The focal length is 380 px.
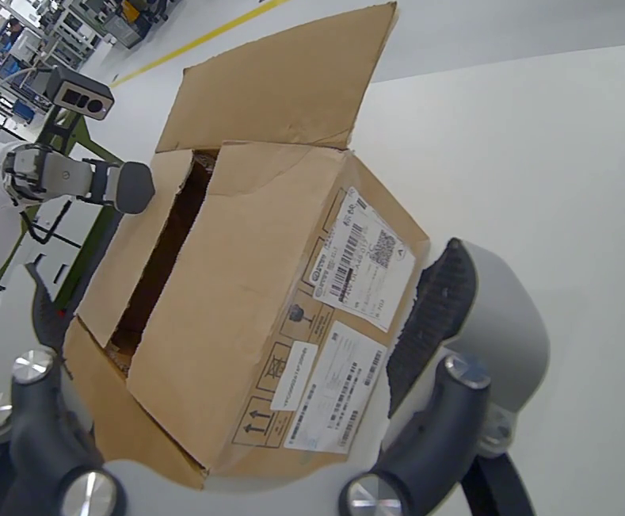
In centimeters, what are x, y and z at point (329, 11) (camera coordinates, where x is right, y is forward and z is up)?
(8.5, 180.5, 120.6)

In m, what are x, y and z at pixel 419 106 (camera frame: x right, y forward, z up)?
(0.122, 0.452, 0.176)

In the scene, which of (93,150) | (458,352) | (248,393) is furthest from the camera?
(93,150)

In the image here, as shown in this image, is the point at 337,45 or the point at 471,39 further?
the point at 471,39

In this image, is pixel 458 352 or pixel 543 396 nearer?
pixel 458 352

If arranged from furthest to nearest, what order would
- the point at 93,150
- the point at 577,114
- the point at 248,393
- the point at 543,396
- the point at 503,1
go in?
the point at 503,1, the point at 93,150, the point at 577,114, the point at 543,396, the point at 248,393

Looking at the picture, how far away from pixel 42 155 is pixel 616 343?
502 millimetres

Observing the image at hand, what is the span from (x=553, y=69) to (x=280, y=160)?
0.287 m

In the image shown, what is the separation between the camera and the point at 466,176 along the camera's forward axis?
0.386 m

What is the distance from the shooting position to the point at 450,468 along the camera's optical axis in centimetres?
6.8

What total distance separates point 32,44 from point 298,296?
5602mm

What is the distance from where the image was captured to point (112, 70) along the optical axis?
3945mm

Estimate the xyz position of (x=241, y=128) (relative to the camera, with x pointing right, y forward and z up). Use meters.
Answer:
(-0.069, 0.345, 0.122)

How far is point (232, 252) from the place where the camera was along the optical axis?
0.283 metres

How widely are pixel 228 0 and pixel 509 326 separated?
3.313m

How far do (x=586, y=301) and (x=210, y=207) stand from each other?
29.6 centimetres

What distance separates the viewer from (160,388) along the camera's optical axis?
10.86 inches

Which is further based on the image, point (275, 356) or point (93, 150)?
point (93, 150)

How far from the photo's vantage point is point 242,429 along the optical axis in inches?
9.50

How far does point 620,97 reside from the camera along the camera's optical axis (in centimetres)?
33.1

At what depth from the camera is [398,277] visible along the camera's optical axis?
341mm

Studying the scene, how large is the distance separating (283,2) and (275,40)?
220.3cm

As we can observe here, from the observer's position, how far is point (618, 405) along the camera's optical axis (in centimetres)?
26.4
